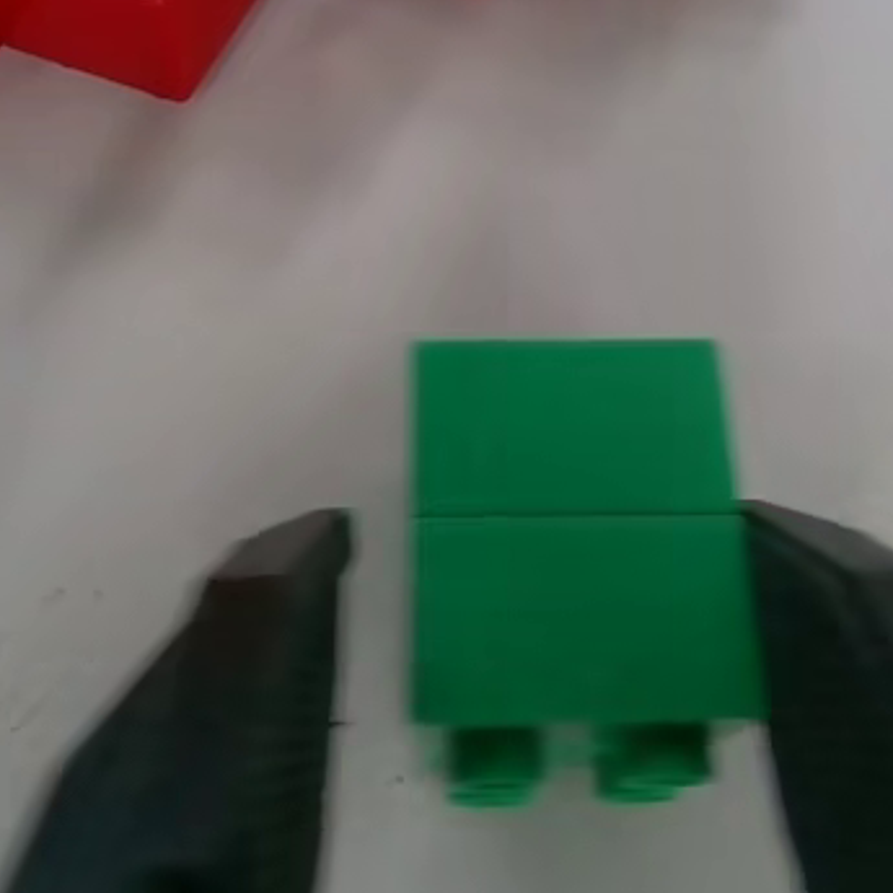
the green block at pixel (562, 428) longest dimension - 32 mm
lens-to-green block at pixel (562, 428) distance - 104 mm
